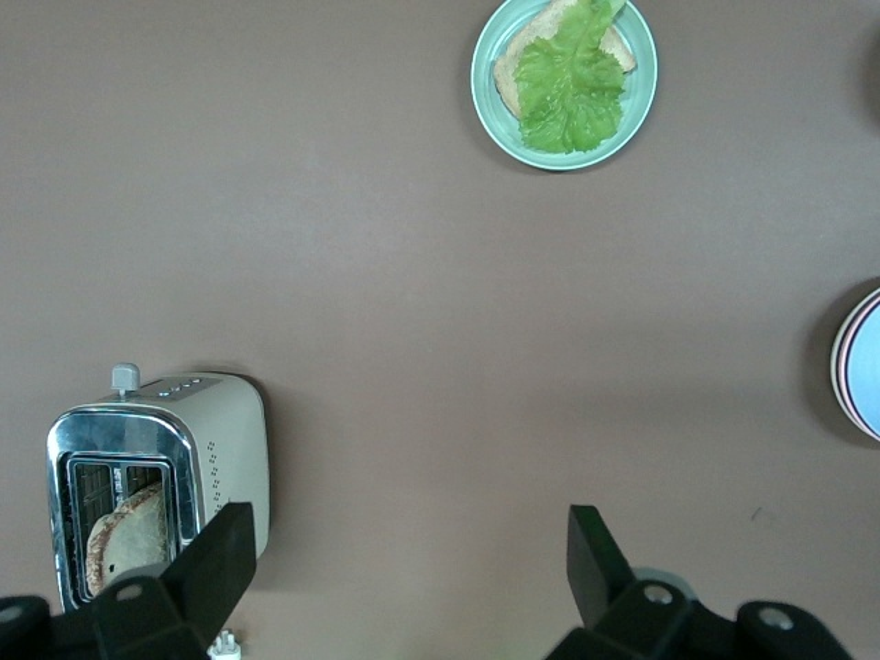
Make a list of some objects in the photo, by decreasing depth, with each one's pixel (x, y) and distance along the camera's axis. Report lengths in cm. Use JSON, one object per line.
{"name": "light blue round dish", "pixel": [637, 98], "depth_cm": 57.6}
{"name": "green lettuce leaf", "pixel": [569, 90], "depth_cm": 56.8}
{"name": "bread slice", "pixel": [545, 25], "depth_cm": 56.4}
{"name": "white chrome toaster", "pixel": [165, 454], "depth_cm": 49.5}
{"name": "bread slice", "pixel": [135, 535], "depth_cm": 49.5}

